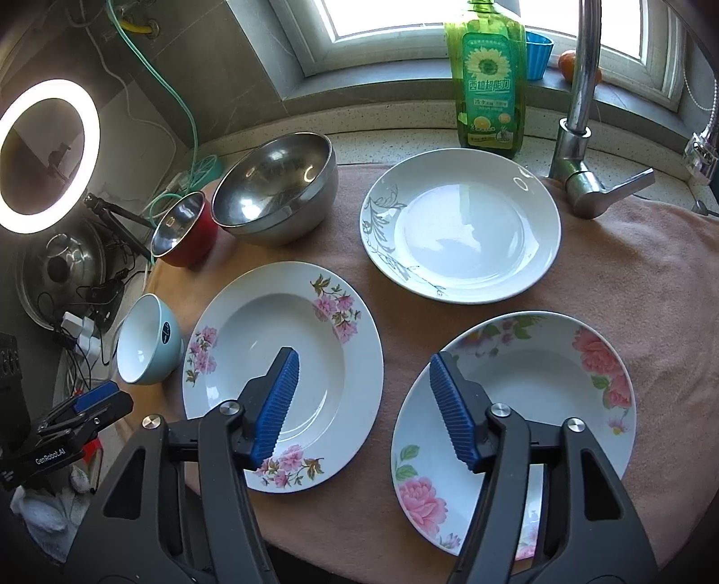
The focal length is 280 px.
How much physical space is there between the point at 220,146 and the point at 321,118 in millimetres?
286

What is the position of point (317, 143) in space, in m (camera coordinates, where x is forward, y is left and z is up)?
(0.270, 0.046, 0.151)

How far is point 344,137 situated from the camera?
432 mm

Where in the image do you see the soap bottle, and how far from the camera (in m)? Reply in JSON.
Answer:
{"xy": [490, 86], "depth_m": 0.222}

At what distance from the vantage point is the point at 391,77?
34.6cm

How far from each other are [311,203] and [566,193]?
257mm

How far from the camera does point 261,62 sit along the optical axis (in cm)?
33.7

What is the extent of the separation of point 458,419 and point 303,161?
29.2 cm

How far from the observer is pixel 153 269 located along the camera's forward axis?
359 millimetres

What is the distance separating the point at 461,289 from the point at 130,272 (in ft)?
2.18

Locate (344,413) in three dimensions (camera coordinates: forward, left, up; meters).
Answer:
(0.179, 0.012, -0.090)

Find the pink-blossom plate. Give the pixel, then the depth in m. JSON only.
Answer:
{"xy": [318, 382], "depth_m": 0.212}

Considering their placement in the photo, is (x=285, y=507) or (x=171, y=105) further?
(x=171, y=105)

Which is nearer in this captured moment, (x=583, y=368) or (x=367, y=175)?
(x=583, y=368)

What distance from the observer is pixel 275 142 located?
293 mm

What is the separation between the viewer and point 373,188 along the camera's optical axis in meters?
0.26

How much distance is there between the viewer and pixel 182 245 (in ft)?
0.93

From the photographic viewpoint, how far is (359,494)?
165 millimetres

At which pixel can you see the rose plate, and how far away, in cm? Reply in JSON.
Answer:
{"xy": [554, 382], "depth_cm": 15.7}

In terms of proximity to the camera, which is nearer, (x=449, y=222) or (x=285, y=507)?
(x=285, y=507)
